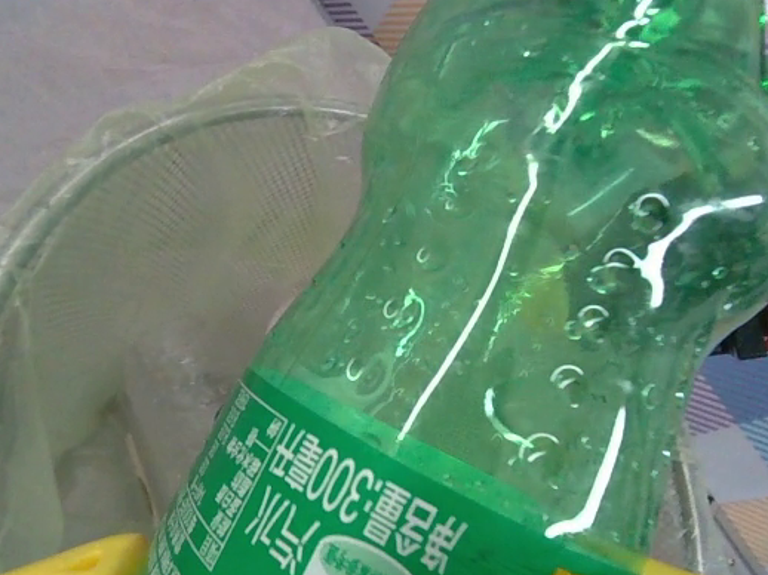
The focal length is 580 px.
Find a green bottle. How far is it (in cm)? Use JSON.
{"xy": [415, 512], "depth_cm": 5.5}
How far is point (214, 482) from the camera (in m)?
0.066
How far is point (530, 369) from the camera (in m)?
0.061
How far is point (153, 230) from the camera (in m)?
0.187
